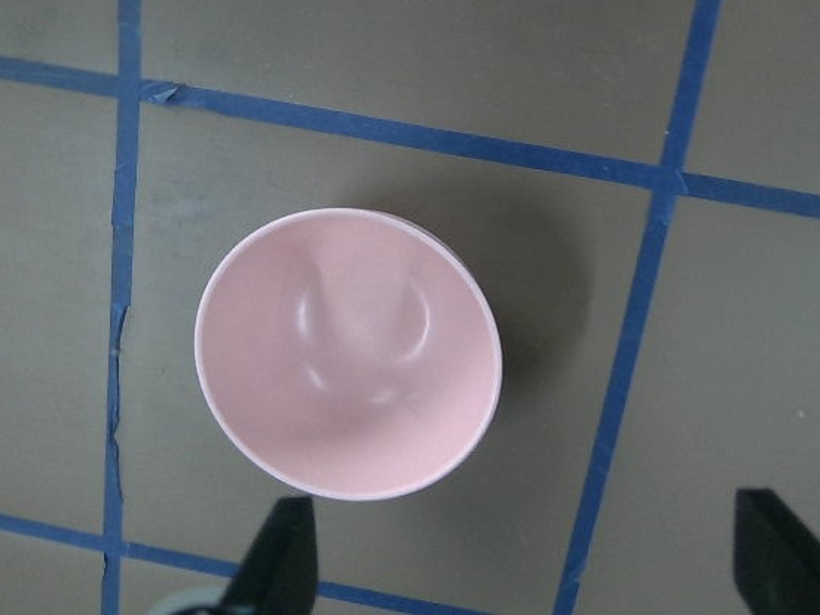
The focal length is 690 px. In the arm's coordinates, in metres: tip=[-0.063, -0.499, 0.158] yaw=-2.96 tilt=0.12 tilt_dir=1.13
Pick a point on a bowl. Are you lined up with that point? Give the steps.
Bowl: at (349, 358)
Going straight down, the gripper lands at: (521, 321)
Offset right in the picture ≈ -0.078 m
Offset up in the picture ≈ -0.017 m
Picture right, in the arm's axes = (cos(yaw), sin(yaw)) = (cos(-2.96), sin(-2.96)) = (-0.984, -0.181)
Picture up, in the arm's axes = (-sin(yaw), cos(yaw)) = (0.181, -0.984)
Move = offset right × picture right + offset up × picture up = -0.078 × (-0.984, -0.181) + (-0.017) × (0.181, -0.984) = (0.074, 0.031) m
New position = tip + move = (-0.063, -0.499) + (0.074, 0.031) = (0.011, -0.468) m
Length of the move = √(0.074² + 0.031²) = 0.080 m
Lined up (within 0.02 m)? 0.080 ≥ 0.02, so no
